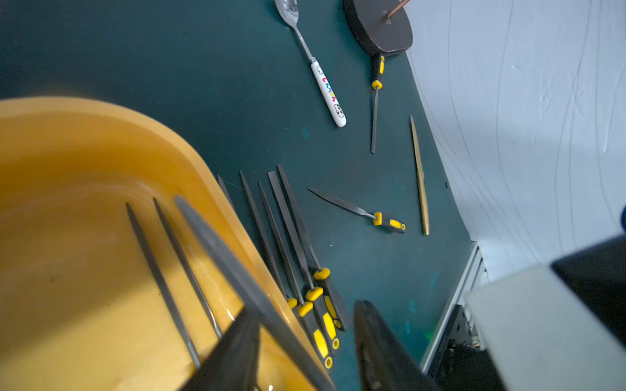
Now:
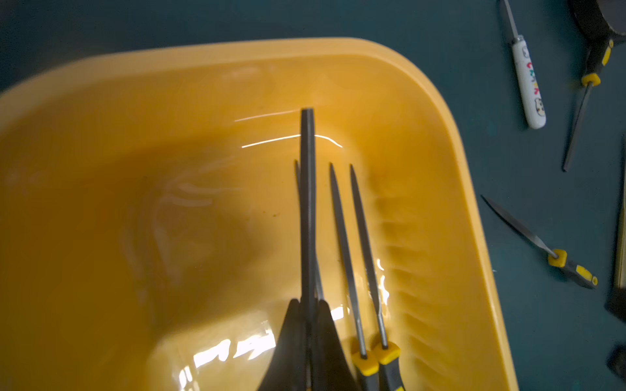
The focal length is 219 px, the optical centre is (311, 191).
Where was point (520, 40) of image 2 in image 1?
[314, 61]
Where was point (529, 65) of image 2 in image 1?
[324, 79]
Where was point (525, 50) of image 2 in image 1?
[318, 69]
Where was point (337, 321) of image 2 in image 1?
[173, 352]
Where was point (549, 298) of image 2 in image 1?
[380, 250]
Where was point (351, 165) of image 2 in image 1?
[154, 198]
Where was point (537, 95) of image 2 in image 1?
[335, 102]
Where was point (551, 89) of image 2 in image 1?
[351, 95]
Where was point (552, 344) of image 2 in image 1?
[389, 282]
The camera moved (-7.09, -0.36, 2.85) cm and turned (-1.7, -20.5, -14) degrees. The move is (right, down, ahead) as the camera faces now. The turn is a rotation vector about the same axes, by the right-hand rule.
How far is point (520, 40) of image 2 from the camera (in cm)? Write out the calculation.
Match in image 1: (314, 61)
Lens distortion: small, but non-square pixels can throw off triangulation
Depth by eye ≈ 21.5 cm
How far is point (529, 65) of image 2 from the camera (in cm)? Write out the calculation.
Match in image 1: (324, 79)
Lens distortion: small, but non-square pixels can throw off triangulation
Depth by eye ≈ 21.4 cm
